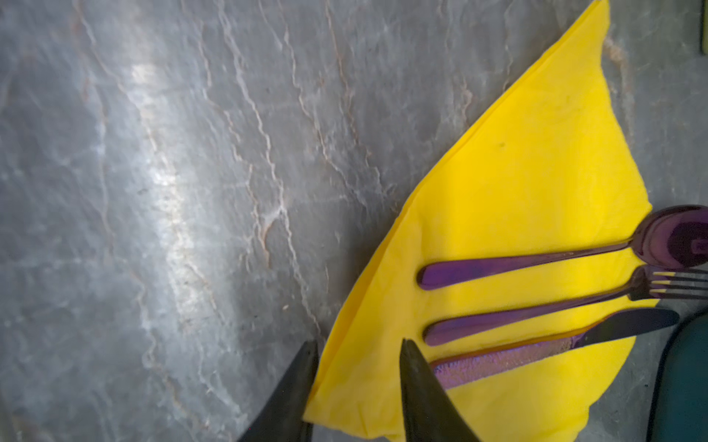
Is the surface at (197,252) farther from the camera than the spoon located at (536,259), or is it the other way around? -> The spoon located at (536,259).
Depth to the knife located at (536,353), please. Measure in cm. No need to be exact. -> 15 cm.
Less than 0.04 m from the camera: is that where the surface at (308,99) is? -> Nope.
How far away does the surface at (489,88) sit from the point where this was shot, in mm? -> 113 mm.
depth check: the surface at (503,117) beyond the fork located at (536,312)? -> Nope.
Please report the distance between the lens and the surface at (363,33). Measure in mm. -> 93 mm.
